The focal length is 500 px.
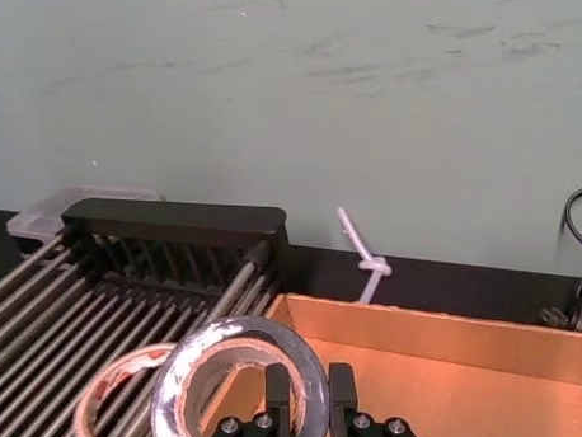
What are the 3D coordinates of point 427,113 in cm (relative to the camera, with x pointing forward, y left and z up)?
(35.5, -9.7, 7.4)

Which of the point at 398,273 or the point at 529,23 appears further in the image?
the point at 398,273

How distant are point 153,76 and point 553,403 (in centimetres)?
39.7

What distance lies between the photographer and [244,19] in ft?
1.24

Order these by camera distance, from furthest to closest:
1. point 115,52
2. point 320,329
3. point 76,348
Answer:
point 115,52
point 76,348
point 320,329

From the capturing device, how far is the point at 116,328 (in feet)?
1.35

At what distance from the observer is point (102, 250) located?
18.02 inches

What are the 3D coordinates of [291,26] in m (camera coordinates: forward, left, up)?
(0.364, 0.000, 0.139)

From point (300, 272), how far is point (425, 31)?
0.715 ft

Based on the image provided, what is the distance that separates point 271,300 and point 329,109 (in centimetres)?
15.2

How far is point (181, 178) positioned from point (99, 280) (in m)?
0.13

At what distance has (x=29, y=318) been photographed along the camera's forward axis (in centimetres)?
40.8

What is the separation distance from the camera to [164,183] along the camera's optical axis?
1.717 feet

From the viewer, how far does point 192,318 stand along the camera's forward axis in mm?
400

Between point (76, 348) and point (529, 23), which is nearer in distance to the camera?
point (529, 23)

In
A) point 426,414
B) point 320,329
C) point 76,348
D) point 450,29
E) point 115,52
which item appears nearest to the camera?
point 426,414

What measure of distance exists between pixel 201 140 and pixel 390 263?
205 millimetres

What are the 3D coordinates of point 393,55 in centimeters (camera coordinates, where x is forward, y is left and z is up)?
(34.3, -7.0, 11.2)

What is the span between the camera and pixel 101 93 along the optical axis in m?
0.49

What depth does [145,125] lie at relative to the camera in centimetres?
48.8

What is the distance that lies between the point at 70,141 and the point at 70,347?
10.10 inches

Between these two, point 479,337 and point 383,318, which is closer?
point 479,337

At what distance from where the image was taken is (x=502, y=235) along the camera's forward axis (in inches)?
15.02
